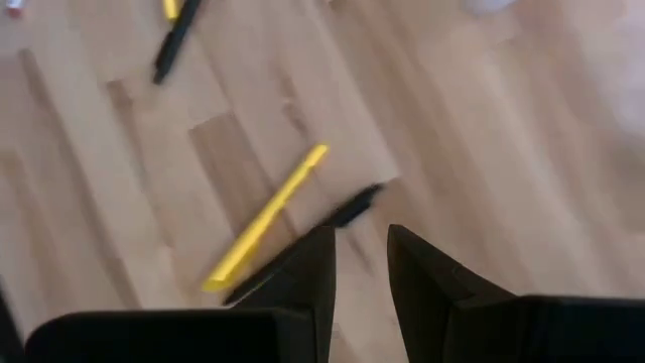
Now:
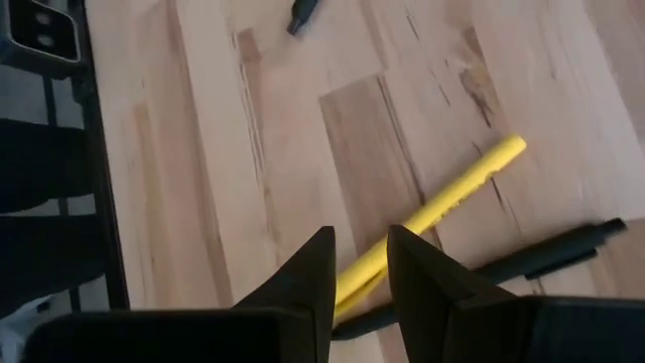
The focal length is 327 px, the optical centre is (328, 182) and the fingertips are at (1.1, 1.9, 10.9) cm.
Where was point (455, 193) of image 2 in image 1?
[292, 183]
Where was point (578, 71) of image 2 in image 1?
[349, 102]
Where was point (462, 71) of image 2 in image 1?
[287, 105]
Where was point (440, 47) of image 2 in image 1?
[270, 90]
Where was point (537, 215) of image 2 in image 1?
[340, 187]
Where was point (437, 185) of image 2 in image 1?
[280, 180]
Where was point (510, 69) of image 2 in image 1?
[313, 103]
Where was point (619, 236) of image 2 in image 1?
[381, 192]
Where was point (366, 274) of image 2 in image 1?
[242, 250]
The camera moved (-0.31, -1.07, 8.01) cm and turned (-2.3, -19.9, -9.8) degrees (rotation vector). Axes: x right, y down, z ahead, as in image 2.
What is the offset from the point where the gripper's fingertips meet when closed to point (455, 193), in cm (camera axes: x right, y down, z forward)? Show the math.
In image 1: (292, 183)
Lens distortion: small
Corrected for the turn = (292, 183) rotated by (2.3, 19.9, 9.8) degrees = (408, 173)
Shift in x = 408 − 455 = -47 px
Pixels from centre = 408 − 328 = 80 px
Depth = (focal length × move right − pixels from centre × move ahead) / shift = (327 × (-0.31) − 80 × 8.01) / (-47) = (-101.37 − 640.8) / (-47) = -742.17 / (-47) = 15.8 cm
Right of the camera = (x − centre x) × depth / focal length = (455 − 328) × 15.8 / 327 = 6.1 cm
Down from the camera = (y − centre y) × depth / focal length = (193 − 182) × 15.8 / 327 = 0.5 cm
Offset = (right, down, depth) − fingertips = (6.1, 0.5, 15.8) − (1.1, 1.9, 10.9) = (5.0, -1.4, 4.9) cm
Between the fingers? no
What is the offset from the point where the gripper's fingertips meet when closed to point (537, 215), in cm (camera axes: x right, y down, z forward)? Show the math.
In image 1: (340, 187)
Lens distortion: small
Corrected for the turn = (340, 187) rotated by (2.3, 19.9, 9.8) degrees = (460, 186)
Shift in x = 460 − 537 = -77 px
Pixels from centre = 460 − 328 = 132 px
Depth = (focal length × move right − pixels from centre × move ahead) / shift = (327 × (-0.31) − 132 × 8.01) / (-77) = (-101.37 − 1057.32) / (-77) = -1158.69 / (-77) = 15.0 cm
Right of the camera = (x − centre x) × depth / focal length = (537 − 328) × 15.0 / 327 = 9.6 cm
Down from the camera = (y − centre y) × depth / focal length = (215 − 182) × 15.0 / 327 = 1.5 cm
Offset = (right, down, depth) − fingertips = (9.6, 1.5, 15.0) − (1.1, 1.9, 10.9) = (8.5, -0.4, 4.1) cm
Between the fingers? no
